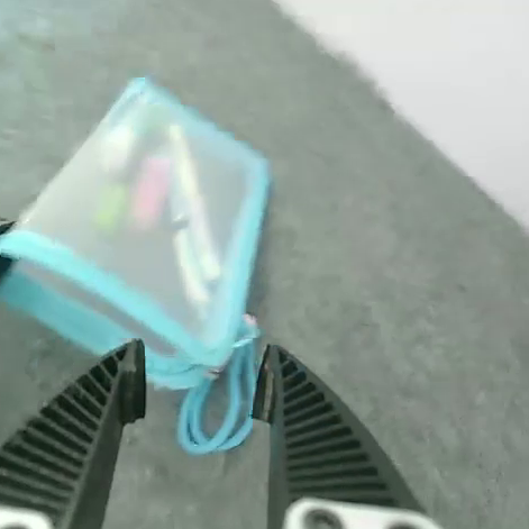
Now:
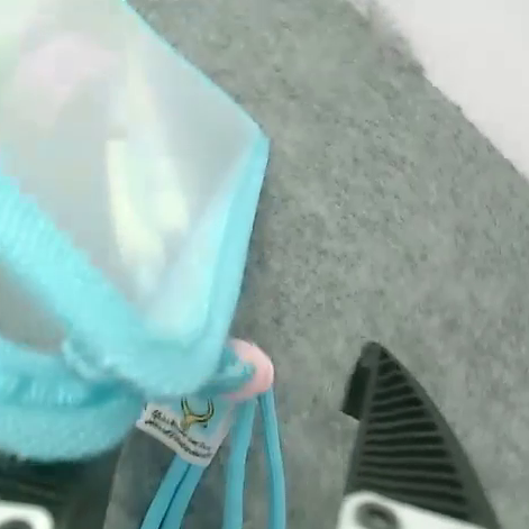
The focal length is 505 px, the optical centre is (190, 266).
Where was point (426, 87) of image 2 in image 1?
[388, 112]
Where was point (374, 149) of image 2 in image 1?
[340, 172]
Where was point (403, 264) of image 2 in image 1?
[355, 255]
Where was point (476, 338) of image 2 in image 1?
[406, 302]
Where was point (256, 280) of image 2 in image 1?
[249, 275]
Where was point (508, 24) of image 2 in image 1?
[443, 66]
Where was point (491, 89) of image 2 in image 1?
[437, 112]
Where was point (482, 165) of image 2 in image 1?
[430, 171]
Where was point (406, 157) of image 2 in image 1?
[365, 175]
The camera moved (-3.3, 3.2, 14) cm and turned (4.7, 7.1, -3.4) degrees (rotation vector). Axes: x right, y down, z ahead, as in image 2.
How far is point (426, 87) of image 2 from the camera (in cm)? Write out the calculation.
In image 1: (388, 112)
Lens distortion: small
Without the rotation = (388, 112) rotated by (-4.7, -7.1, 3.4) degrees = (323, 171)
Shift in x = 323 - 426 = -103 px
Pixels from centre = 323 - 190 = 133 px
Depth = (focal length × move right - pixels from centre × move ahead) / shift = (505 × (-3.3) - 133 × 14) / (-103) = (-1666.5 - 1862) / (-103) = -3528.5 / (-103) = 34.3 cm
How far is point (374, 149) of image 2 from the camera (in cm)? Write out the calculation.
In image 1: (340, 172)
Lens distortion: small
Without the rotation = (340, 172) rotated by (-4.7, -7.1, 3.4) degrees = (277, 223)
Shift in x = 277 - 374 = -97 px
Pixels from centre = 277 - 190 = 87 px
Depth = (focal length × move right - pixels from centre × move ahead) / shift = (505 × (-3.3) - 87 × 14) / (-97) = (-1666.5 - 1218) / (-97) = -2884.5 / (-97) = 29.7 cm
